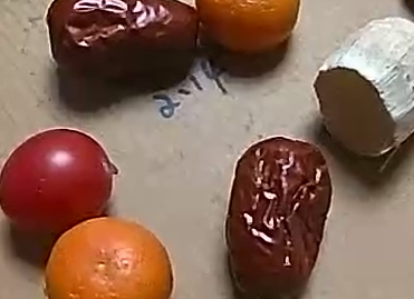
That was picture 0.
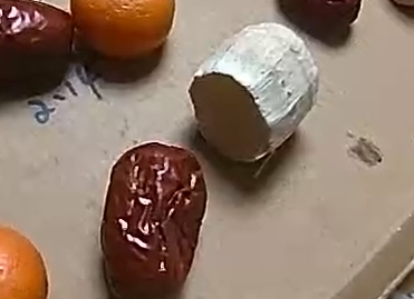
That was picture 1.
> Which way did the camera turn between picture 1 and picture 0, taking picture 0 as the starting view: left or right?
right
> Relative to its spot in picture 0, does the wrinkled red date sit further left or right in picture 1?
left
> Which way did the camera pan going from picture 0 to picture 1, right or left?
right
